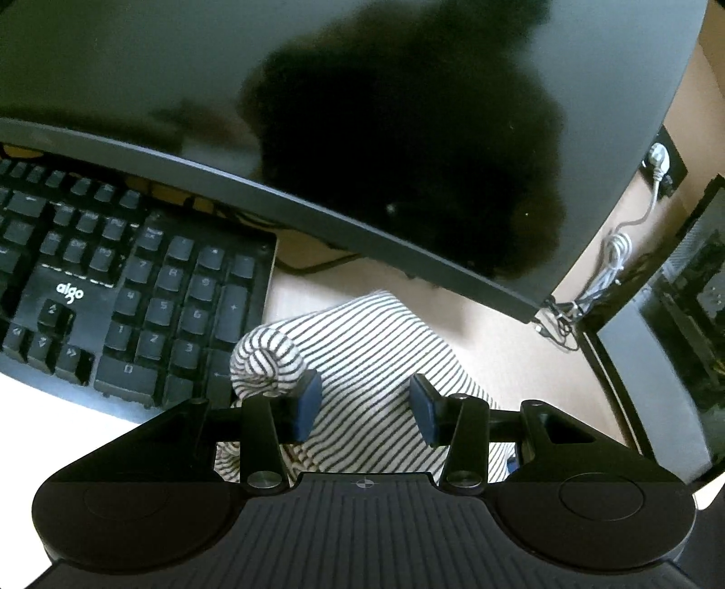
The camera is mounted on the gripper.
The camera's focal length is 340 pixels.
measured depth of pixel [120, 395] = 0.122 m
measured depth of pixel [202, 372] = 0.147 m
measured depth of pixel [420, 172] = 0.154 m
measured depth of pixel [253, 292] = 0.181 m
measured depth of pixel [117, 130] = 0.113 m
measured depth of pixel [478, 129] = 0.142 m
